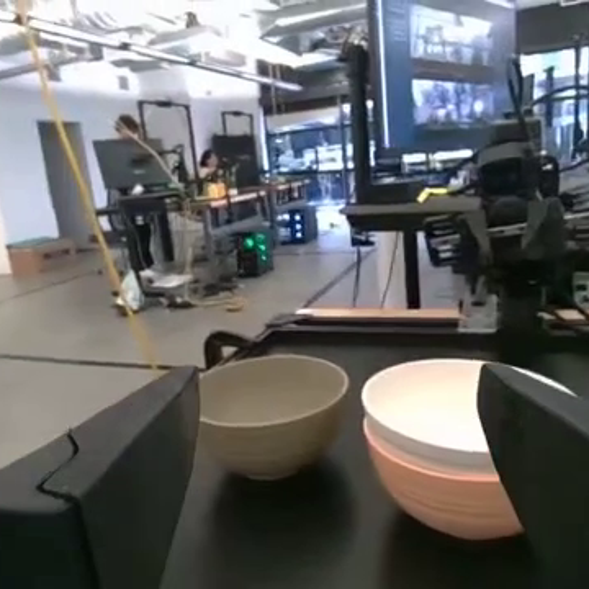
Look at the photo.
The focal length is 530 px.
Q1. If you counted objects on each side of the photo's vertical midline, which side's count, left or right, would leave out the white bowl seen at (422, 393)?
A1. Left.

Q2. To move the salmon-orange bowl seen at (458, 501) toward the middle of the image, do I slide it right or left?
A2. Left.

